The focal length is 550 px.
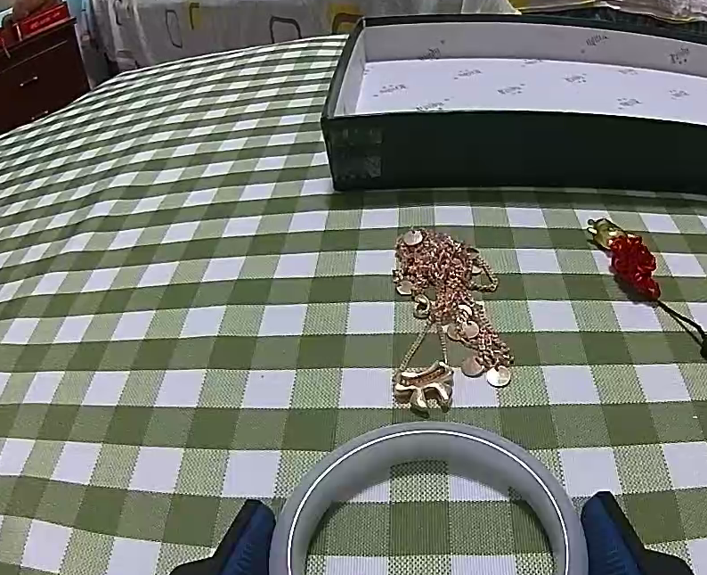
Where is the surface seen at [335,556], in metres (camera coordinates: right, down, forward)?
(-0.005, 0.060, 0.113)

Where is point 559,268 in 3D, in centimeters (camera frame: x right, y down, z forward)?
(7.1, -0.8, 18.2)

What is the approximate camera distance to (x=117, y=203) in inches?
10.28

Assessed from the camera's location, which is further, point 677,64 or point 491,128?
point 677,64

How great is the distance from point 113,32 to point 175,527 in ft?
6.61

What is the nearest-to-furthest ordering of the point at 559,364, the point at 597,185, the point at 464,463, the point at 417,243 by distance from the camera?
the point at 464,463
the point at 559,364
the point at 417,243
the point at 597,185

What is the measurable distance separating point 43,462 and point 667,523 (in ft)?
0.58

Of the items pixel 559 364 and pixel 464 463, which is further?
pixel 559 364

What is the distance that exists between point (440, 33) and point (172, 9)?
111.6 centimetres

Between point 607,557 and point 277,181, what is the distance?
0.694 feet

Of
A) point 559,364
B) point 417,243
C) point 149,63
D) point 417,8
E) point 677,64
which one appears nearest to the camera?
point 559,364

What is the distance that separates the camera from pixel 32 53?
1.63 m

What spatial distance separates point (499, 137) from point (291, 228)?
0.09 m

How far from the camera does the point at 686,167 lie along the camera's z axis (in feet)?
0.68

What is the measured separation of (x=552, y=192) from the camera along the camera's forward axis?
222mm

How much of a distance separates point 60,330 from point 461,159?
0.17 meters

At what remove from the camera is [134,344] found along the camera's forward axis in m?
0.18

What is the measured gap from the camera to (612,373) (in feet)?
0.47

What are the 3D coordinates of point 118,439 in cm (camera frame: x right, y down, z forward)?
(-7.1, 4.2, 14.7)

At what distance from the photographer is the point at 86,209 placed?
263 mm

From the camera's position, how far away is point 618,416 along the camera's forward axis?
132 mm

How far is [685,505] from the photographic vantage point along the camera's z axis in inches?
4.25

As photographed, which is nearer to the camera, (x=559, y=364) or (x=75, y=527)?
(x=75, y=527)
